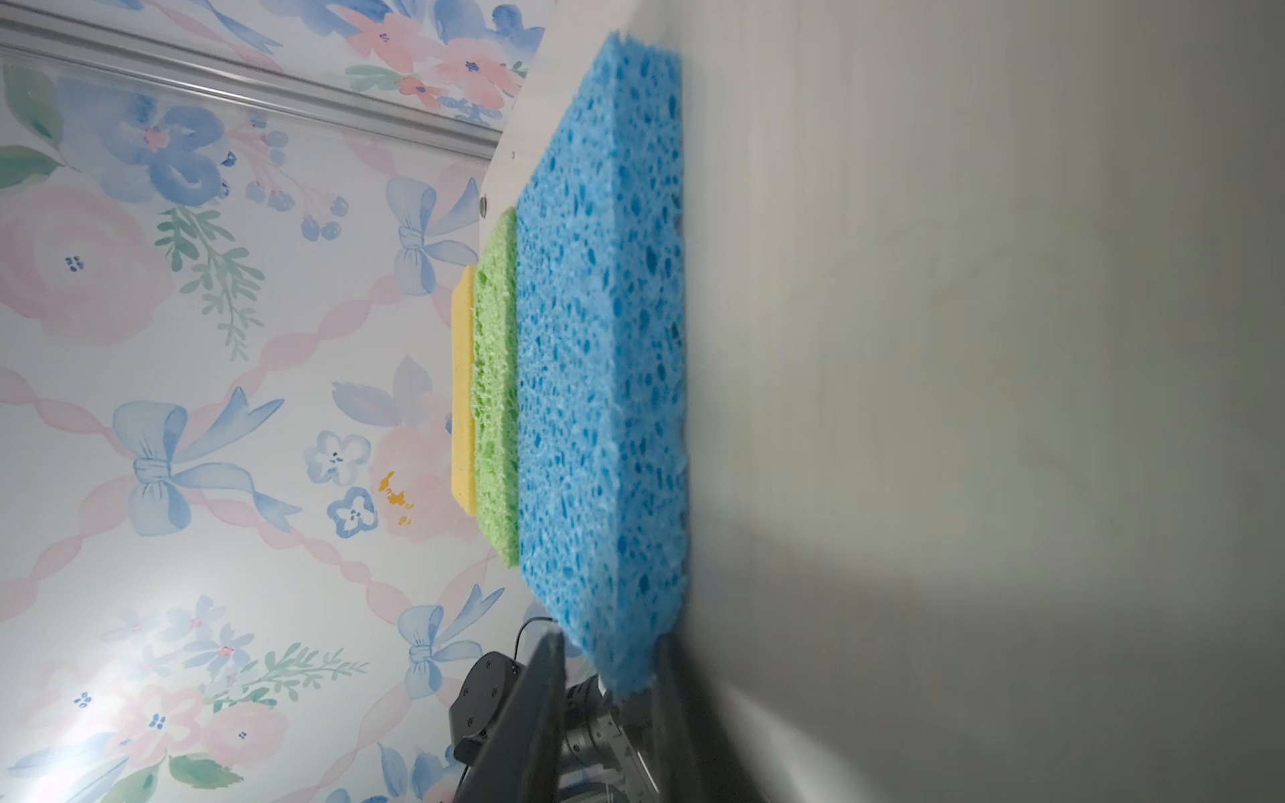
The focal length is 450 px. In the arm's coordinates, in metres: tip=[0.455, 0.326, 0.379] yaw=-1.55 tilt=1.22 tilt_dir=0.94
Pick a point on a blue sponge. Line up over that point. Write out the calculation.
Blue sponge: at (600, 207)
Going straight down, the gripper lands at: (603, 659)
Gap right in the picture ≈ 0.018 m
Gap up in the picture ≈ 0.084 m
Picture right, in the arm's axes = (cos(yaw), sin(yaw)) = (cos(-1.55), sin(-1.55)) = (0.021, -1.000)
Picture up, in the arm's axes = (-sin(yaw), cos(yaw)) = (1.000, 0.021)
Move = gap right · picture right + gap up · picture up = 0.018 · (0.021, -1.000) + 0.084 · (1.000, 0.021) = (0.084, -0.016) m
Goal = tip + move = (0.455, 0.326) + (0.084, -0.016) = (0.539, 0.310) m
Distance to move = √(0.084² + (-0.016)²) = 0.086 m
Already lined up (within 0.02 m)? 0.086 ≥ 0.02, so no
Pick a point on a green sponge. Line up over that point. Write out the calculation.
Green sponge: at (497, 269)
Going straight down, the gripper lands at: (603, 659)
Gap right in the picture ≈ -0.065 m
Gap up in the picture ≈ 0.104 m
Picture right, in the arm's axes = (cos(yaw), sin(yaw)) = (cos(-1.55), sin(-1.55)) = (0.021, -1.000)
Picture up, in the arm's axes = (-sin(yaw), cos(yaw)) = (1.000, 0.021)
Move = gap right · picture right + gap up · picture up = -0.065 · (0.021, -1.000) + 0.104 · (1.000, 0.021) = (0.103, 0.067) m
Goal = tip + move = (0.455, 0.326) + (0.103, 0.067) = (0.558, 0.393) m
Distance to move = √(0.103² + 0.067²) = 0.123 m
Already lined up (within 0.02 m)? 0.123 ≥ 0.02, so no
